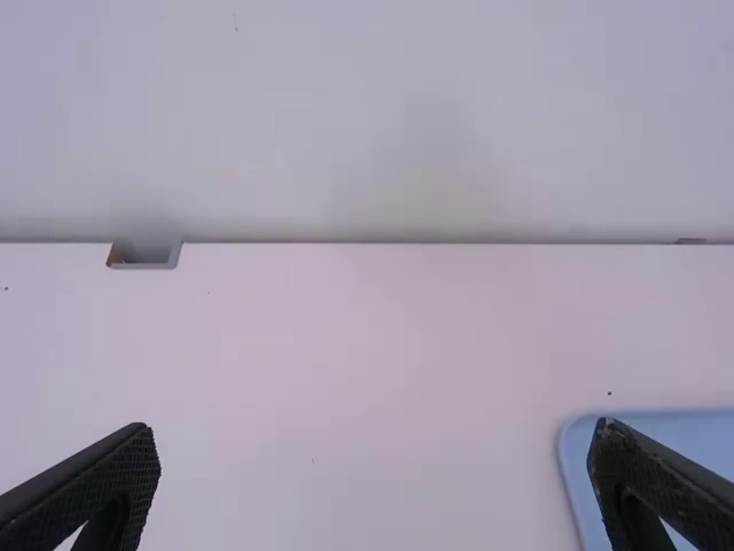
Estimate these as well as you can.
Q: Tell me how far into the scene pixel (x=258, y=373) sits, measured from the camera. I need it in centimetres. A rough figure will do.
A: roughly 37 cm
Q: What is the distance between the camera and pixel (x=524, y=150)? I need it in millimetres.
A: roughly 399 mm
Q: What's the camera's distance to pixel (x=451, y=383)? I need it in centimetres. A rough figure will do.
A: roughly 38 cm
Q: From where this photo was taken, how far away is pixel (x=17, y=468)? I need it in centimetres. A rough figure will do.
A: roughly 32 cm
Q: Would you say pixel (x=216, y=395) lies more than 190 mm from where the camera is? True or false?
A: true
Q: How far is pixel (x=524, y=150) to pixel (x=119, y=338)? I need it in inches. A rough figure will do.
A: roughly 15 in
